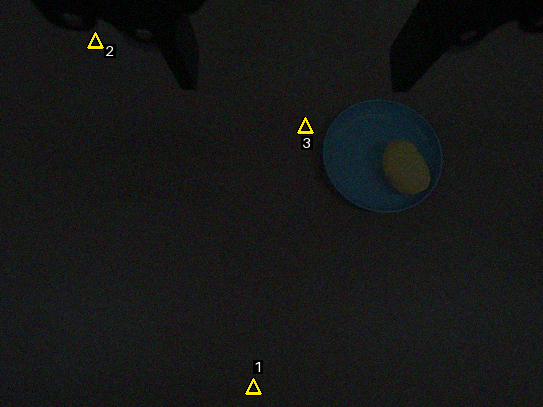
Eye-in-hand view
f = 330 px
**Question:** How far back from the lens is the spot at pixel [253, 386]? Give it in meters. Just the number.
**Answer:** 0.494

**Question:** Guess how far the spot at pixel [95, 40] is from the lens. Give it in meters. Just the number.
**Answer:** 0.608

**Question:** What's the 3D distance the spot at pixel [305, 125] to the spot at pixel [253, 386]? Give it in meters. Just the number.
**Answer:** 0.429

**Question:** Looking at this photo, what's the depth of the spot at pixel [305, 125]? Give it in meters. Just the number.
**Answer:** 0.575

